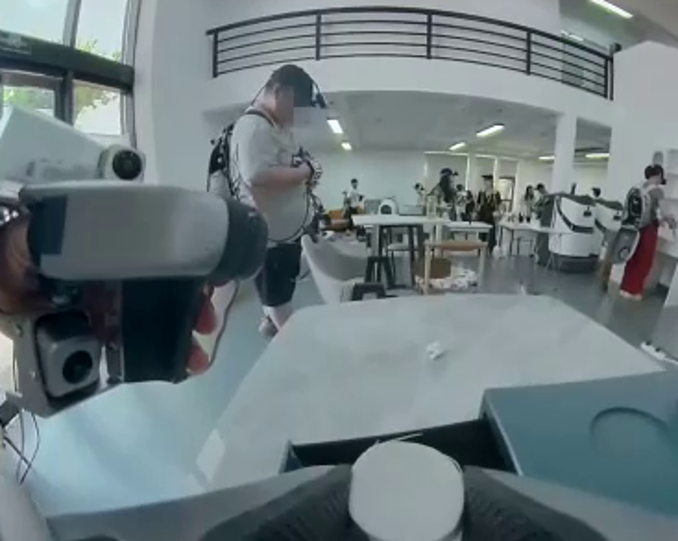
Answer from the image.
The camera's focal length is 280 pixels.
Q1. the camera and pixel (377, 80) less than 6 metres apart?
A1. yep

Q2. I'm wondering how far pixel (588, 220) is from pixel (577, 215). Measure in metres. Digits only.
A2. 0.21

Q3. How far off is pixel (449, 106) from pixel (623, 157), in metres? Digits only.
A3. 2.59

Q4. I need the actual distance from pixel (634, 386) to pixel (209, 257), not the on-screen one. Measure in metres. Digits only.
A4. 0.27

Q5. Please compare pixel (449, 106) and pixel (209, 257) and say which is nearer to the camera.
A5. pixel (209, 257)

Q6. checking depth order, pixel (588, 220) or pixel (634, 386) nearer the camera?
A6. pixel (634, 386)

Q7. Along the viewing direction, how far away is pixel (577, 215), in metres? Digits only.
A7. 2.69

